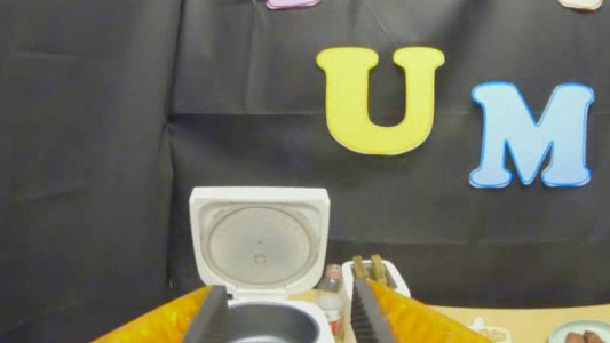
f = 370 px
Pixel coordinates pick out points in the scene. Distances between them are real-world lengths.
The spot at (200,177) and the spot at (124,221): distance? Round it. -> 0.32 meters
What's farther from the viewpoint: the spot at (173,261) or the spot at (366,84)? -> the spot at (173,261)
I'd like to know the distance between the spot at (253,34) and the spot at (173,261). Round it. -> 0.97 meters
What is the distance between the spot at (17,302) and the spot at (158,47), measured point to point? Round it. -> 1.06 meters
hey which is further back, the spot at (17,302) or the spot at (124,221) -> the spot at (124,221)
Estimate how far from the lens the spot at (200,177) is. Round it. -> 1.22 meters
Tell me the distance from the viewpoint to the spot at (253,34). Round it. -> 1.15 meters
